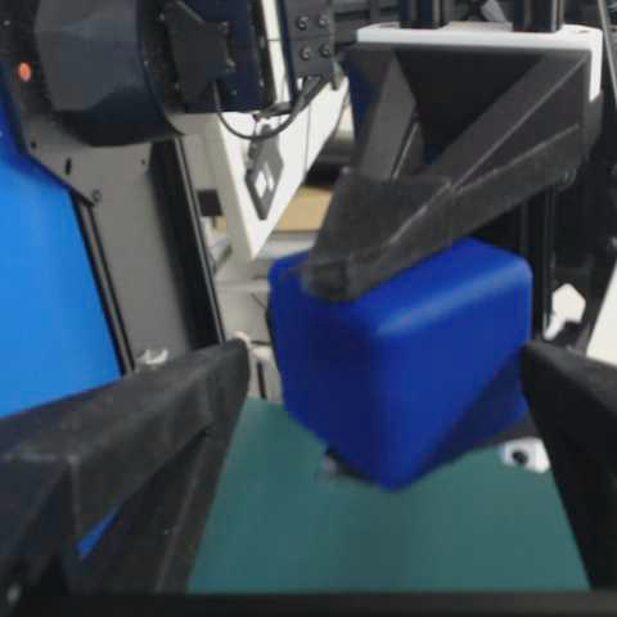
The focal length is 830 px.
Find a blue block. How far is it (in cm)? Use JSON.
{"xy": [401, 375], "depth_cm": 15.1}
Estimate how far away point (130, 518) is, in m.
0.124
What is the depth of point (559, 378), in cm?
14.4
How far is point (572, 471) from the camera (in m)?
0.138
